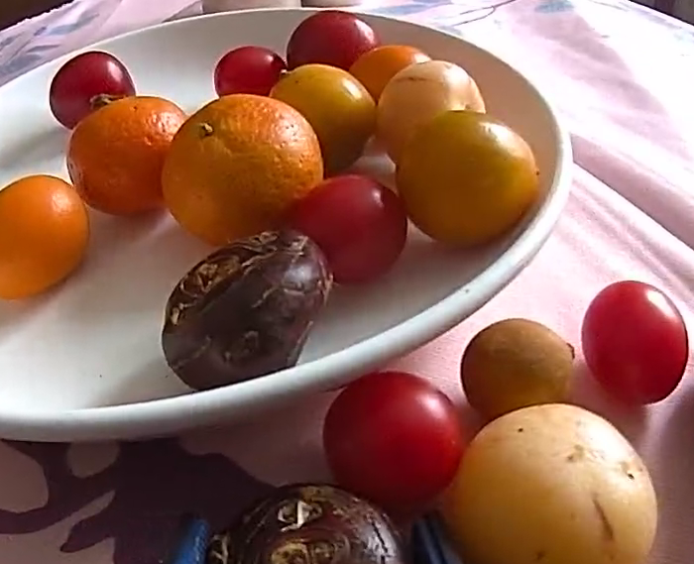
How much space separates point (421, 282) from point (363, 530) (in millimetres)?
78

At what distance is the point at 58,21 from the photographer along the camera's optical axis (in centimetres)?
44.6

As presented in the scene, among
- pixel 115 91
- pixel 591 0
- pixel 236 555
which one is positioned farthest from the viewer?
pixel 591 0

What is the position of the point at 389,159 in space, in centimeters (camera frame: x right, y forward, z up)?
(1.5, 21.5, 4.4)

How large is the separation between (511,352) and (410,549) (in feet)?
0.162

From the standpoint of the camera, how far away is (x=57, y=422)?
0.339 feet

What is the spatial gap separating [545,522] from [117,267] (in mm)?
149

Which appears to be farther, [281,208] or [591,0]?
[591,0]

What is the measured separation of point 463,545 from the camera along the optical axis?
0.343 feet

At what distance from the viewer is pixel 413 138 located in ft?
0.531

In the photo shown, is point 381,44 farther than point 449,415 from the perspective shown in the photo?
Yes

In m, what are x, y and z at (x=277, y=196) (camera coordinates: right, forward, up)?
(-0.019, 0.165, 0.023)

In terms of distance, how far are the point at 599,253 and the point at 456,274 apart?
2.46 inches

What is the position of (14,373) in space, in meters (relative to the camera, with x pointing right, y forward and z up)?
(-0.091, 0.149, -0.023)

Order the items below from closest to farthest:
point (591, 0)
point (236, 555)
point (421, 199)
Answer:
point (236, 555) → point (421, 199) → point (591, 0)

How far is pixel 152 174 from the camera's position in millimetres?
187

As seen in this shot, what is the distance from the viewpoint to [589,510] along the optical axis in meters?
0.095

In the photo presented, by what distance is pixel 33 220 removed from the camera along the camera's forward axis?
0.166 meters

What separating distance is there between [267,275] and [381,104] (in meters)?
0.088

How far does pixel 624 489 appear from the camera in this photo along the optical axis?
3.84 inches

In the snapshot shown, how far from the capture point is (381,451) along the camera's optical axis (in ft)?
0.384

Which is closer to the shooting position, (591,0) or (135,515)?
(135,515)

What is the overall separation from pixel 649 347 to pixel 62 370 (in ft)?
0.497
